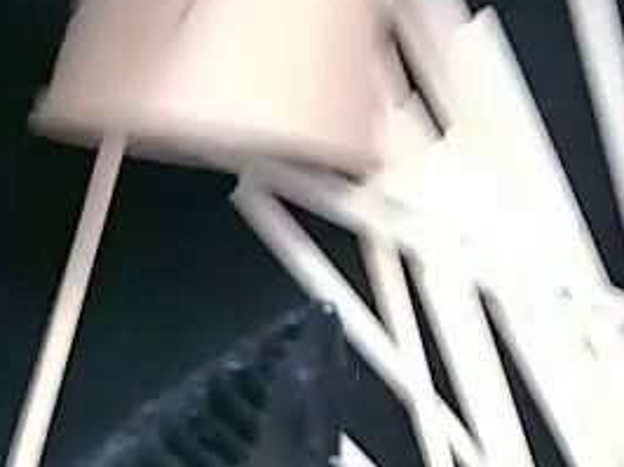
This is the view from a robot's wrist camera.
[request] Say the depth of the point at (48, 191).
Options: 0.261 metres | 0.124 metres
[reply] 0.261 metres
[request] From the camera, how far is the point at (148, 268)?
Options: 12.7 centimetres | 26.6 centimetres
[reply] 26.6 centimetres
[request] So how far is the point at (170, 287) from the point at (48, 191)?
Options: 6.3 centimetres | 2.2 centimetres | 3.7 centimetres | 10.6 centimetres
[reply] 3.7 centimetres
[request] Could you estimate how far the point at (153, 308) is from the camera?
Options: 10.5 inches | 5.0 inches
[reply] 10.5 inches
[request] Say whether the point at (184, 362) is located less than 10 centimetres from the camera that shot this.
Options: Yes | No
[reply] No
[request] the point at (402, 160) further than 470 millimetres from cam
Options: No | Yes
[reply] No
